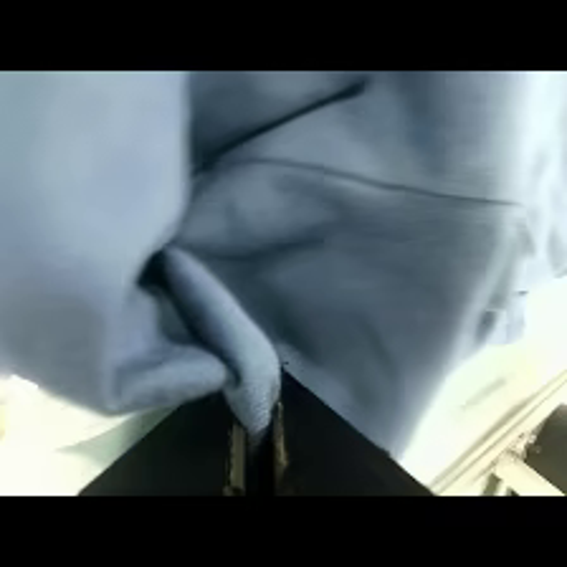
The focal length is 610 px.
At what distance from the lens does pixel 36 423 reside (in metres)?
0.16

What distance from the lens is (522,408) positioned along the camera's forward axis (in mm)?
553

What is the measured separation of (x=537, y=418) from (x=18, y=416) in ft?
1.75

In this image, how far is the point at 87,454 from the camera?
7.04 inches

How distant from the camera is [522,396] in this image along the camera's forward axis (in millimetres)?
539

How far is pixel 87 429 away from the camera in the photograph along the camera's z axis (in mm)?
175

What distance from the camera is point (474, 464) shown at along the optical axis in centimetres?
50.3

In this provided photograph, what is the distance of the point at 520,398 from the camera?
21.21 inches

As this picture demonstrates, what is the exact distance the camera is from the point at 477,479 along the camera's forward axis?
20.71 inches

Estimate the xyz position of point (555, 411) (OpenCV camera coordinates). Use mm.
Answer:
(283, 115, 591)

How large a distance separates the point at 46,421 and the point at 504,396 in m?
0.42

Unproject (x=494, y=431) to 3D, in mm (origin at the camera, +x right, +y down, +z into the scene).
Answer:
(196, 118, 516)

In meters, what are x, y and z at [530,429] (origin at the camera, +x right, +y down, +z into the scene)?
(0.246, 0.126, 0.562)

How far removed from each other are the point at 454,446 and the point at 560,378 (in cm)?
22.8

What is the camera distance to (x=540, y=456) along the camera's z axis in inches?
21.64
